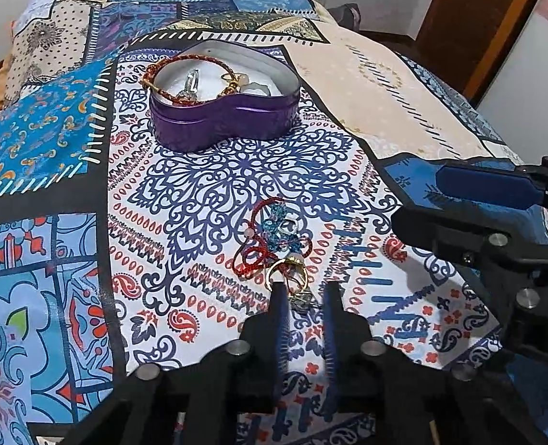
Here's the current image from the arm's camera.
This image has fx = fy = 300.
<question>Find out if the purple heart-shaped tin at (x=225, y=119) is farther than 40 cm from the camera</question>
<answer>No.</answer>
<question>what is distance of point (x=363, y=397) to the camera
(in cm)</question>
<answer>6.3</answer>
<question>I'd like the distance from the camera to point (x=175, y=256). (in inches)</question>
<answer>5.5</answer>
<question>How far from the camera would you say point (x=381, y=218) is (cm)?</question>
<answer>15.1</answer>
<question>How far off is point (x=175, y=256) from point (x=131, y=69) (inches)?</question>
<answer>7.2</answer>
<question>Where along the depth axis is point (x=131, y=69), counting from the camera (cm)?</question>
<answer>21.3</answer>
